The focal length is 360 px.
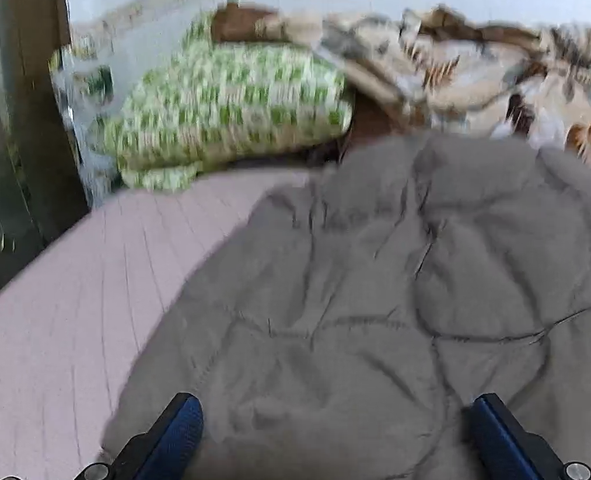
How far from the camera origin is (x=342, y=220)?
22.4 centimetres

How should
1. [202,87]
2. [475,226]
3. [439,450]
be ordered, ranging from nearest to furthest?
[439,450]
[475,226]
[202,87]

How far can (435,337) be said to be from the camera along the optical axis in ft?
0.411

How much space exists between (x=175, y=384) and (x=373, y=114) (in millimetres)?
580

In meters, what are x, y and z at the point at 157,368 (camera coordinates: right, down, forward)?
(-0.062, 0.054, 0.143)

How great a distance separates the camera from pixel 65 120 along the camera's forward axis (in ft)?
2.752

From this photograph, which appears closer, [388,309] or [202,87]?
[388,309]

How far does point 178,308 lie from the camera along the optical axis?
183mm

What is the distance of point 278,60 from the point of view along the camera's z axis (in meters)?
0.570

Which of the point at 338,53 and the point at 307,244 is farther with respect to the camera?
the point at 338,53

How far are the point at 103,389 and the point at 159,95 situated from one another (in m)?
0.598

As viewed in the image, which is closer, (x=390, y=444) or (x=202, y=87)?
(x=390, y=444)

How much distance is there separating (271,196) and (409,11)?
70.4 centimetres

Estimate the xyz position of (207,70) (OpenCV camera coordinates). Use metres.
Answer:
(-0.171, -0.326, 0.620)

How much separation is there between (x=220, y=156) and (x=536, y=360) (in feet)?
2.083

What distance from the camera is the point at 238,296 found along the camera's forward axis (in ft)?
0.604

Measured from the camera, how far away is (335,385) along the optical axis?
0.120 metres

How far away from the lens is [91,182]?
0.923m

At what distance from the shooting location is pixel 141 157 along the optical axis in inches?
26.81

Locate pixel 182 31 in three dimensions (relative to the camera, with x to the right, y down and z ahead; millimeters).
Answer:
(-344, -627, 900)

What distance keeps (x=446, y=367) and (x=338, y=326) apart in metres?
0.049

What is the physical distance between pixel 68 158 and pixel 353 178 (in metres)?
1.007

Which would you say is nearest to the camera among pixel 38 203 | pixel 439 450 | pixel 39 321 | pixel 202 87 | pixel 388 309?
pixel 439 450
